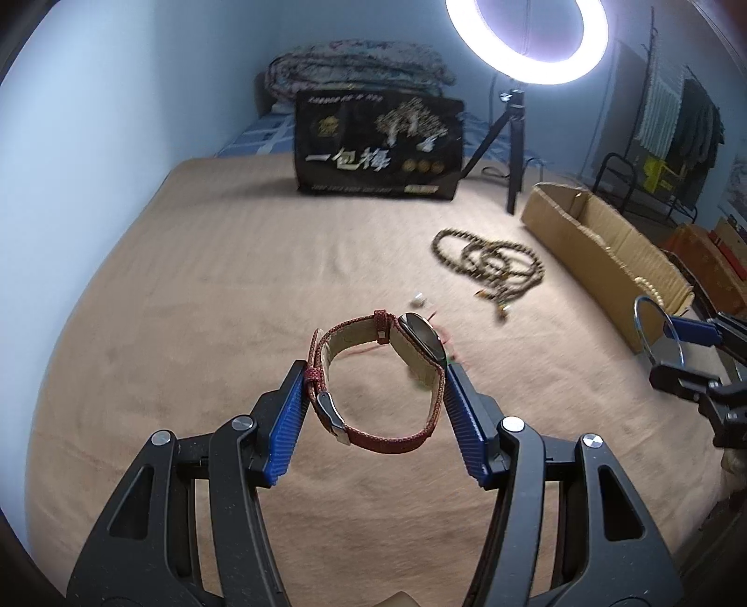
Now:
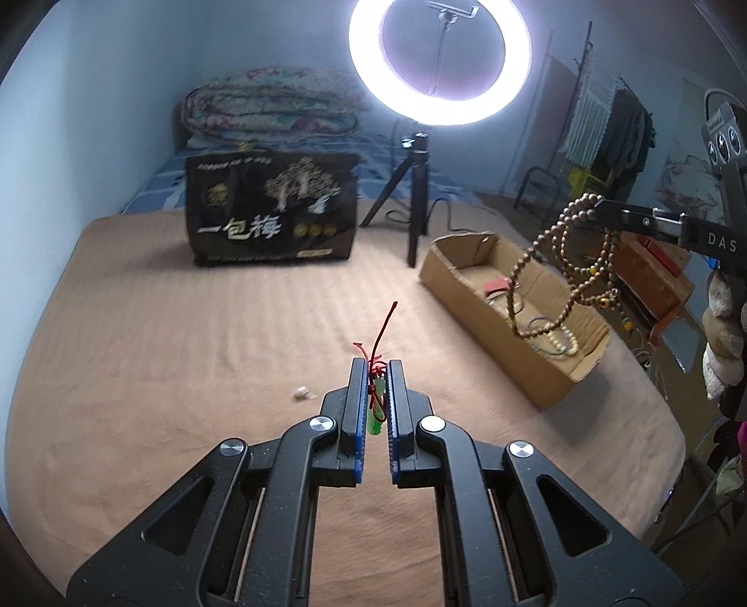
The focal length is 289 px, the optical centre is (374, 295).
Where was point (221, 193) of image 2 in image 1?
[332, 125]
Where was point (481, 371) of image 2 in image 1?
[583, 307]
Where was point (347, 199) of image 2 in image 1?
[453, 141]
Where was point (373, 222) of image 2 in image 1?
[471, 175]
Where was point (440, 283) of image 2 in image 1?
[542, 223]
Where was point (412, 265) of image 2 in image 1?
[512, 213]
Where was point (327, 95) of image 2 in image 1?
[411, 67]
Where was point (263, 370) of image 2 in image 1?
[375, 279]
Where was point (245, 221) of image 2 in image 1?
[355, 152]
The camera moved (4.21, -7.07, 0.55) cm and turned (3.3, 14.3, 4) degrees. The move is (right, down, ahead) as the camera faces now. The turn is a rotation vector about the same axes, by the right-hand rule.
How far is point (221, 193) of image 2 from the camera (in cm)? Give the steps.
Same point in image 1: (332, 125)
Lens distortion: too large to triangulate
Depth by eye ≈ 31.8 cm
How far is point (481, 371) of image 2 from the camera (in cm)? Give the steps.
Same point in image 1: (583, 307)
Lens distortion: too large to triangulate
Depth by eye ≈ 30.6 cm
